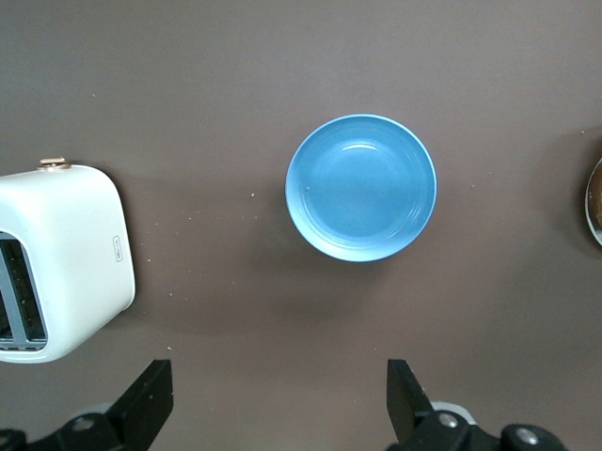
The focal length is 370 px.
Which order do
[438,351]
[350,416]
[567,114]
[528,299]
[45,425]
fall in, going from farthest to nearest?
[45,425], [350,416], [438,351], [528,299], [567,114]

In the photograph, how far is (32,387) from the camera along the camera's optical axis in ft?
2.171

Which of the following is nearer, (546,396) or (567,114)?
(567,114)

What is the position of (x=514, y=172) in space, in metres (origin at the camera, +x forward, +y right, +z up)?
(0.482, 0.280, 0.076)

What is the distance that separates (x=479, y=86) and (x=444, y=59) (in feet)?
0.185

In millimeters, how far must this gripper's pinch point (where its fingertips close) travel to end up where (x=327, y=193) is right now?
362

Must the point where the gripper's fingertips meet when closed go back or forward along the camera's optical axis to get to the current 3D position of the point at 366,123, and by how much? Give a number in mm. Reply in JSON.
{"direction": "forward", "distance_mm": 302}

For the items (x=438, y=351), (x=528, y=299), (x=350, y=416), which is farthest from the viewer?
(x=350, y=416)

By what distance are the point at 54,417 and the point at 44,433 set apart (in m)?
0.048

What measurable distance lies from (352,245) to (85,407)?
580 mm

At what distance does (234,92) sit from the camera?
0.486 metres

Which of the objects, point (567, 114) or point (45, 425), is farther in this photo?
point (45, 425)

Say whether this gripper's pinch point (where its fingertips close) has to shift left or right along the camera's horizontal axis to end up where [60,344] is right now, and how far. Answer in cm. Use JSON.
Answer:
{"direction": "left", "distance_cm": 27.8}

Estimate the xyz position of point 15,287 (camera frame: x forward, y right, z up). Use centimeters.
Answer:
(42.1, -33.6, -6.7)

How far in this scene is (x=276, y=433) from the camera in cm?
64.1

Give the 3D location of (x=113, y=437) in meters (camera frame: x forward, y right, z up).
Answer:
(0.098, -0.052, -0.056)

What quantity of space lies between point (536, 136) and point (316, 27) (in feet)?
1.035

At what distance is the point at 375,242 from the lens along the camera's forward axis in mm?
512

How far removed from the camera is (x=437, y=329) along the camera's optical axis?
55.6 cm

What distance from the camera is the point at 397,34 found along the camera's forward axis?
1.475 ft

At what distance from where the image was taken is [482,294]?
21.03 inches

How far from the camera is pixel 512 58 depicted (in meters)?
0.446

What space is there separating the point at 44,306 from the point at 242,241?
0.253 m

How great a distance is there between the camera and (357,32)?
45.3 cm

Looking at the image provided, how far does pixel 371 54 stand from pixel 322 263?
0.957 feet

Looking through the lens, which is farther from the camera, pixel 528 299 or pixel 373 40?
pixel 528 299

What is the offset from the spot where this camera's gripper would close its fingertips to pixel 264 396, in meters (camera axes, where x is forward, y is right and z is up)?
(0.457, -0.057, -0.225)
